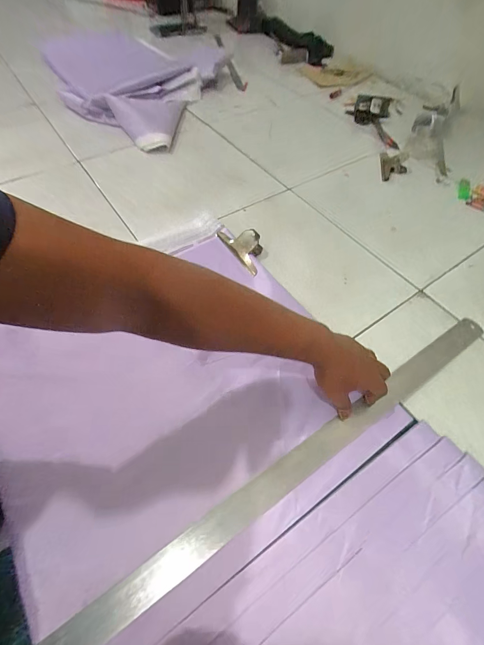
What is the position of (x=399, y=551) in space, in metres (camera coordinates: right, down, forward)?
(0.185, 0.268, 0.350)

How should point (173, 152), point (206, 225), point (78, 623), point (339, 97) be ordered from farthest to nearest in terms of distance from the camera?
point (339, 97) > point (173, 152) > point (206, 225) > point (78, 623)

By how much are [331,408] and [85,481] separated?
34.8cm

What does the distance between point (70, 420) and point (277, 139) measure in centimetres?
96.9

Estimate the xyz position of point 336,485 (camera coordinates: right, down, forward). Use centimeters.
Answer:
(12.2, 21.1, 38.7)

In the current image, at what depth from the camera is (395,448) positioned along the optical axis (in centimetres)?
41.0

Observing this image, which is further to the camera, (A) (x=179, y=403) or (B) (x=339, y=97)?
(B) (x=339, y=97)

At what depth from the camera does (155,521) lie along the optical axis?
0.366 meters

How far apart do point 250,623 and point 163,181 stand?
2.760 feet

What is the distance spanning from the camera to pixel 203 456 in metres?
0.411

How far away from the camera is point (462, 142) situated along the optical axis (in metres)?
0.969

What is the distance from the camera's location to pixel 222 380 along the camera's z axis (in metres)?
0.454

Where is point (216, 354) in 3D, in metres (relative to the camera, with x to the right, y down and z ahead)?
(-0.039, 0.049, 0.460)

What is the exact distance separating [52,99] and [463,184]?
3.926 feet

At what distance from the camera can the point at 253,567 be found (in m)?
0.339

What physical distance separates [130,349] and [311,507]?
0.319 metres

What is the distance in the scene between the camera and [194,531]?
361 mm

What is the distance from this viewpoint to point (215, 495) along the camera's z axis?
1.261 ft

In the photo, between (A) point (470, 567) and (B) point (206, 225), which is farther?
(B) point (206, 225)

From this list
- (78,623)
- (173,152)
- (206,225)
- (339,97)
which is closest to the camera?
(78,623)

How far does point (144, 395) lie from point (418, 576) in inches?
15.68

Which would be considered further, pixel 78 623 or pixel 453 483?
pixel 453 483

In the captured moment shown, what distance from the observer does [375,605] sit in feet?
1.064
